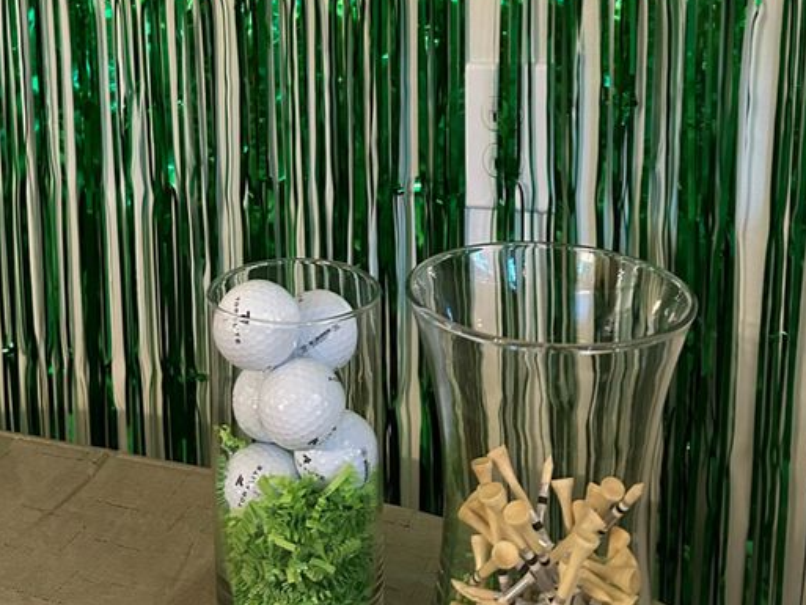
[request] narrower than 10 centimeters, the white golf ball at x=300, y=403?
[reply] yep
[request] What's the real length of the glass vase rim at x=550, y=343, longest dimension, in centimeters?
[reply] 13.5 centimeters
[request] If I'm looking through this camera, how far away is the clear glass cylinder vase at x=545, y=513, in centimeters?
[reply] 84.1 centimeters
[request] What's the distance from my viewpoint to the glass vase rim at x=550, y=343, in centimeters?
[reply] 84.8 centimeters
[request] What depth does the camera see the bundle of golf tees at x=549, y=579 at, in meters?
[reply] 0.824 meters
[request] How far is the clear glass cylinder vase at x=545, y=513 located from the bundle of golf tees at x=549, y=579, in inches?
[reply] 1.2 inches
